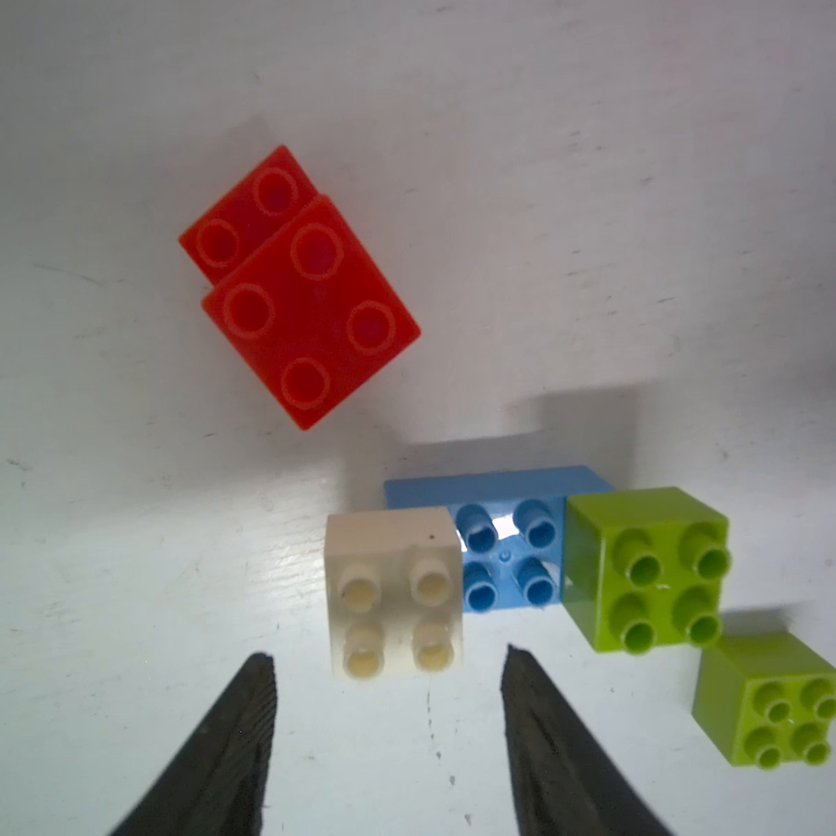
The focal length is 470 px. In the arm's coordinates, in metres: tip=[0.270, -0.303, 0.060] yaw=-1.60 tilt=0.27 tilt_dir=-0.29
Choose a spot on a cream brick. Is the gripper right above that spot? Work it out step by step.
Cream brick: at (394, 591)
Where the gripper would land: (390, 637)
Offset right in the image ≈ 0.001 m
Offset up in the image ≈ 0.011 m
Image right, in the arm's axes = (cos(yaw), sin(yaw)) = (cos(-1.60), sin(-1.60)) = (-0.029, -1.000)
Image up, in the arm's axes = (-sin(yaw), cos(yaw)) = (1.000, -0.029)
Move = offset right · image right + offset up · image up = 0.001 · (-0.029, -1.000) + 0.011 · (1.000, -0.029) = (0.011, -0.001) m
New position = tip + move = (0.270, -0.303) + (0.011, -0.001) = (0.281, -0.304) m
Distance to move = √(0.011² + (-0.001)²) = 0.011 m
Lined up (within 0.02 m)? 0.011 < 0.02, so yes
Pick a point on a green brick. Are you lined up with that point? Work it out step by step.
Green brick: at (646, 569)
Where the gripper would land: (390, 637)
Offset right in the image ≈ 0.061 m
Offset up in the image ≈ 0.012 m
Image right, in the arm's axes = (cos(yaw), sin(yaw)) = (cos(-1.60), sin(-1.60)) = (-0.029, -1.000)
Image up, in the arm's axes = (-sin(yaw), cos(yaw)) = (1.000, -0.029)
Move = offset right · image right + offset up · image up = 0.061 · (-0.029, -1.000) + 0.012 · (1.000, -0.029) = (0.010, -0.061) m
New position = tip + move = (0.270, -0.303) + (0.010, -0.061) = (0.280, -0.364) m
Distance to move = √(0.010² + (-0.061)²) = 0.062 m
Lined up (within 0.02 m)? 0.062 ≥ 0.02, so no
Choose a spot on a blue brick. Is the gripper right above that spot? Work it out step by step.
Blue brick: at (506, 557)
Where the gripper would land: (390, 637)
Offset right in the image ≈ 0.033 m
Offset up in the image ≈ 0.006 m
Image right, in the arm's axes = (cos(yaw), sin(yaw)) = (cos(-1.60), sin(-1.60)) = (-0.029, -1.000)
Image up, in the arm's axes = (-sin(yaw), cos(yaw)) = (1.000, -0.029)
Move = offset right · image right + offset up · image up = 0.033 · (-0.029, -1.000) + 0.006 · (1.000, -0.029) = (0.005, -0.033) m
New position = tip + move = (0.270, -0.303) + (0.005, -0.033) = (0.275, -0.336) m
Distance to move = √(0.005² + (-0.033)²) = 0.033 m
Lined up (within 0.02 m)? 0.033 ≥ 0.02, so no
